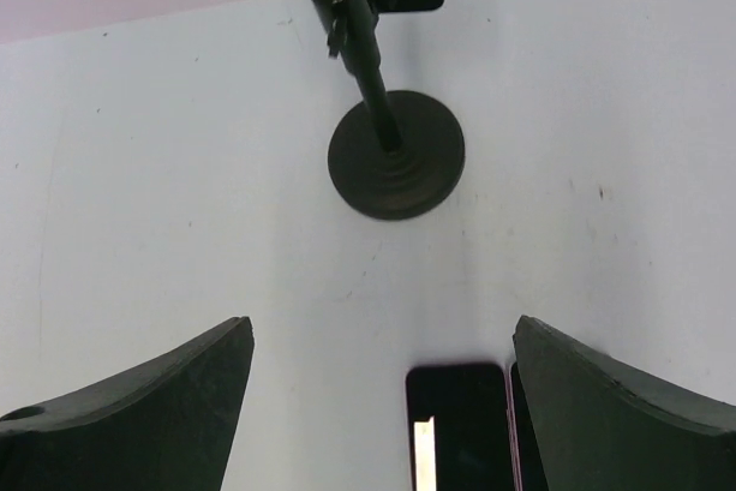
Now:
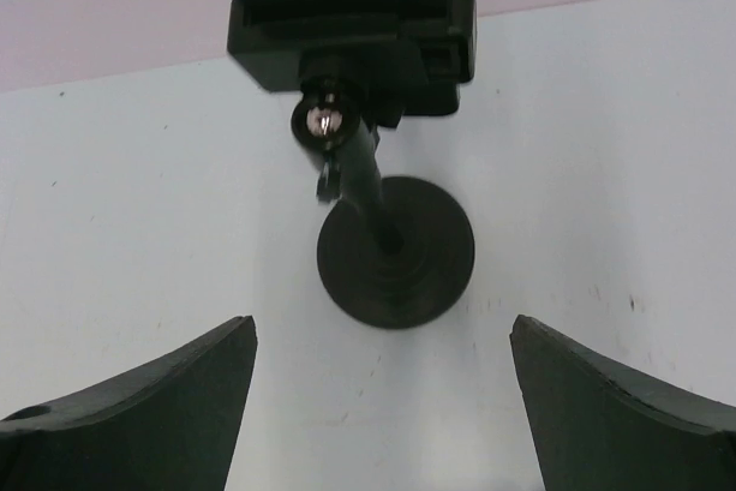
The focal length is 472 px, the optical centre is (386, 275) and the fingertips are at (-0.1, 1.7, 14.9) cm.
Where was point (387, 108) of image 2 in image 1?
out of view
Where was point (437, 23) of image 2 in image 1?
out of view
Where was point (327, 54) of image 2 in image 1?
out of view
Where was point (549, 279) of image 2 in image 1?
[529, 175]
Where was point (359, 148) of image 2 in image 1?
[360, 11]
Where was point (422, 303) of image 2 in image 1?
[417, 197]
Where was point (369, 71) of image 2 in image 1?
out of view
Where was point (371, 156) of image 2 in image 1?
[372, 33]
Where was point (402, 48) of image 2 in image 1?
out of view
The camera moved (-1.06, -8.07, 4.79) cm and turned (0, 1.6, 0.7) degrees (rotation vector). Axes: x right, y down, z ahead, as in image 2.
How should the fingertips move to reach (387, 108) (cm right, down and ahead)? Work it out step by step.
Same point in image 1: out of view, so can't triangulate
Estimated depth ~ 19.7 cm
Right of the camera = (x - centre x) * depth / focal length = (387 - 386) * 19.7 / 472 = 0.0 cm
Down from the camera = (y - centre y) * depth / focal length = (108 - 275) * 19.7 / 472 = -7.0 cm
Offset = (right, down, depth) - fingertips = (0.0, -7.0, 19.7) - (-0.1, 1.7, 14.9) = (0.1, -8.7, 4.8) cm
Would the fingertips close on that exact spot? no
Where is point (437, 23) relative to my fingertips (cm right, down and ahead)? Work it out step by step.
Same point in image 1: out of view, so can't triangulate
Estimated depth ~ 15.5 cm
Right of the camera = (x - centre x) * depth / focal length = (437 - 386) * 15.5 / 472 = 1.7 cm
Down from the camera = (y - centre y) * depth / focal length = (23 - 275) * 15.5 / 472 = -8.3 cm
Offset = (right, down, depth) - fingertips = (1.7, -8.3, 15.5) - (-0.1, 1.7, 14.9) = (1.8, -10.0, 0.6) cm
Would the fingertips close on that exact spot? no
